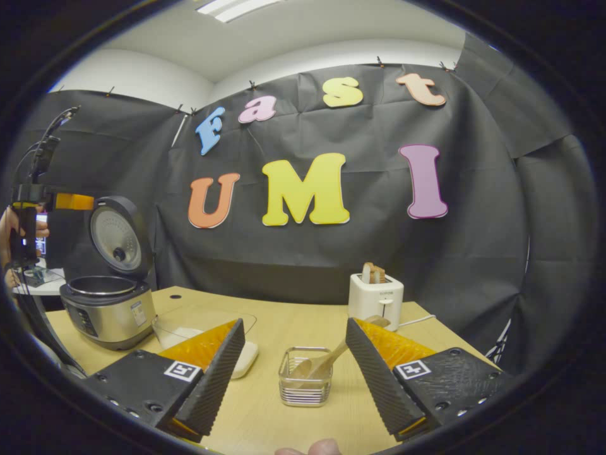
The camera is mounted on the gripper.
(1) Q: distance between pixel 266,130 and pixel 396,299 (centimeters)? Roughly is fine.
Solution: My estimate is 98 cm.
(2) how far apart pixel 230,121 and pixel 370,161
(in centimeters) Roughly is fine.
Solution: 87 cm or so.
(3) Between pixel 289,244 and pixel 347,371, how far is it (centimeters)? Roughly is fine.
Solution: Roughly 57 cm.
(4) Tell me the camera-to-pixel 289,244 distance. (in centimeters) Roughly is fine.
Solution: 80 cm, roughly.
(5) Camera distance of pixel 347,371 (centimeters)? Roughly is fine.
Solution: Depth: 31 cm.
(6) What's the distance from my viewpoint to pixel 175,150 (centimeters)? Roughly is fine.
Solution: It's roughly 111 cm from the lens.
